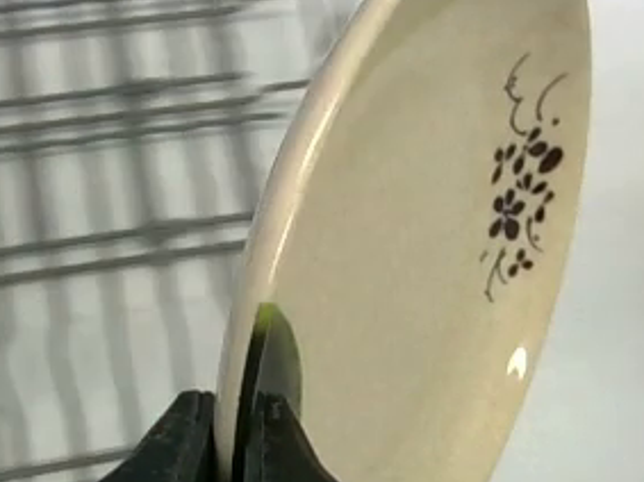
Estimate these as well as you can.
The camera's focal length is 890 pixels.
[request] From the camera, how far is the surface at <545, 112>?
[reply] The surface at <545, 112> is at a depth of 21.0 cm.
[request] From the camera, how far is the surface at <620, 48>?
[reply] The surface at <620, 48> is at a depth of 56.7 cm.
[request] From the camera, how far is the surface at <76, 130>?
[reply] The surface at <76, 130> is at a depth of 48.5 cm.
